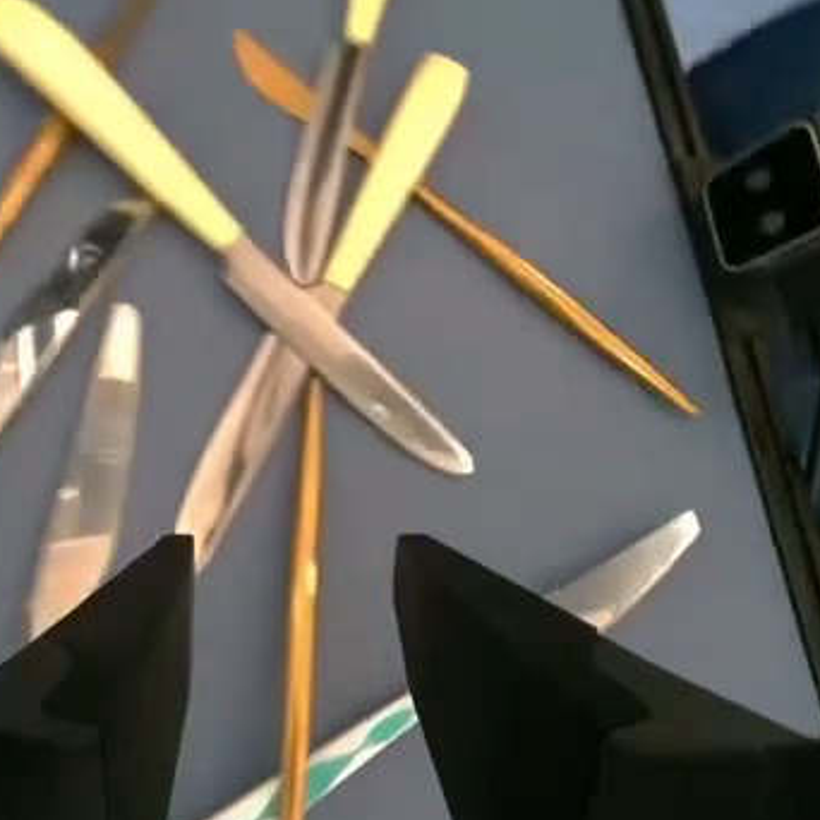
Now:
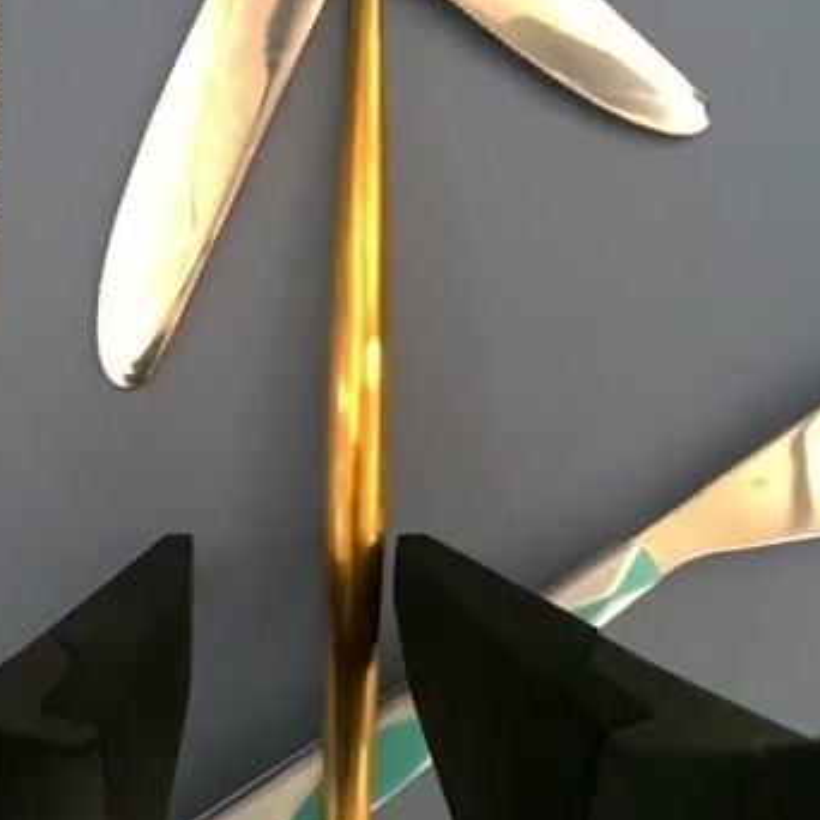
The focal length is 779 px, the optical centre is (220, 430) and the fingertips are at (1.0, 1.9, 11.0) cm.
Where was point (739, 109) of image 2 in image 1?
[491, 462]
